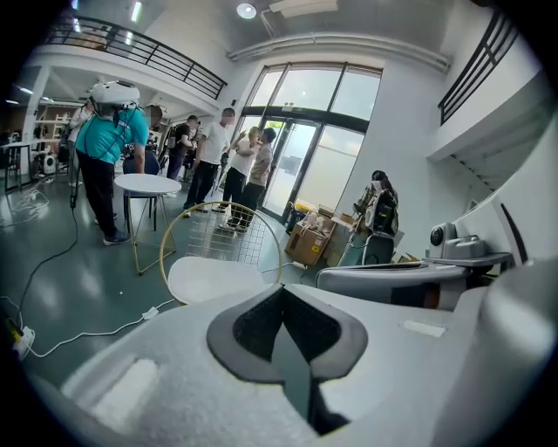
the depth at the cushion at (207, 278)? Measure in meters.
Answer:
0.48
Is the distance from the camera to the point at (282, 162) greater than the distance to the point at (342, 175)?
Answer:
yes
The point at (345, 106) — depth? Measure in meters.
Answer:
2.10
So how far is the cushion at (207, 278) from the point at (288, 209)? Measure in meters.
Answer:
2.46
Is the point at (324, 237) more remote from the camera than the point at (361, 116)?
Answer:
no
the depth at the point at (288, 209)? Measure in meters.
Answer:
2.85
I'm checking: the point at (349, 163) further than 5.4 meters from the camera?
Answer:
no
how far between the point at (282, 162) and the point at (345, 106)
Measure in meters.
Answer:
1.89
